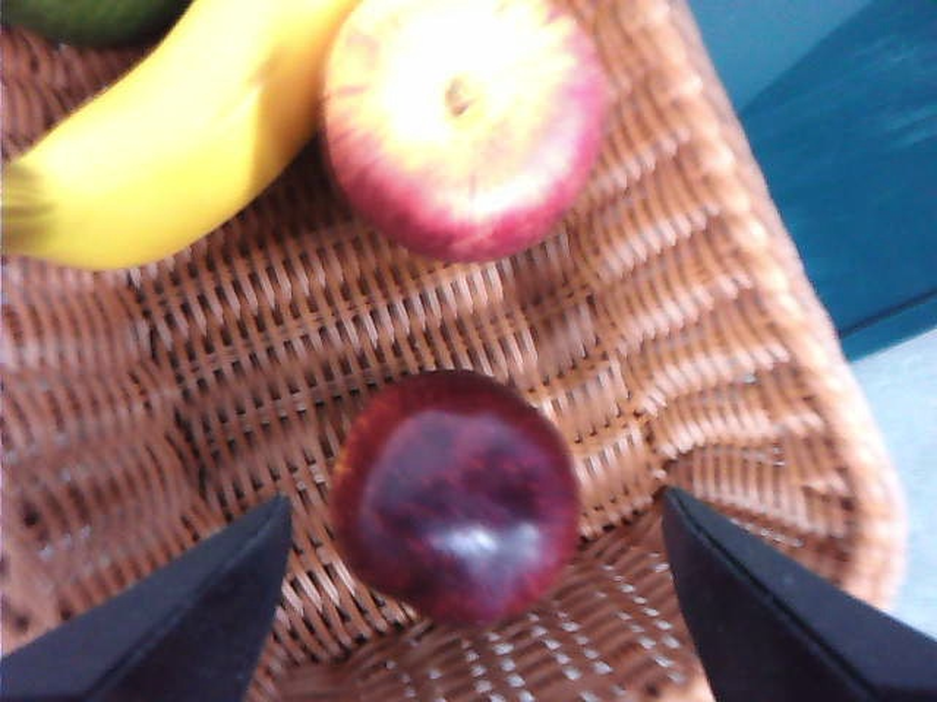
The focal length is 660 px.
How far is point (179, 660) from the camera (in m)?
0.086
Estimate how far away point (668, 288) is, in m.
0.187
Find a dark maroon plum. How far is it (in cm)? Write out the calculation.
Location: (457, 505)
Endpoints: (347, 441), (571, 553)
Size in the image = √((571 - 347)² + (553 - 441)²) = 250 px
Physical size ≈ 5.8 cm
Distance from the camera = focal length × physical size / size in the image = 660 × 5.8 / 250 = 15.3 cm
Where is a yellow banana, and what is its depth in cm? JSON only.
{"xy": [138, 174], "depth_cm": 14.6}
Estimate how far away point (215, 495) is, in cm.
19.0
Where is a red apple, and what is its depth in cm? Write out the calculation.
Location: (466, 103)
Endpoints: (325, 130), (602, 130)
Size in the image = 602 - 325 = 277 px
Physical size ≈ 6.5 cm
Distance from the camera = focal length × physical size / size in the image = 660 × 6.5 / 277 = 15.5 cm
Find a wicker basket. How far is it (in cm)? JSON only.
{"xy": [183, 388], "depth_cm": 19.3}
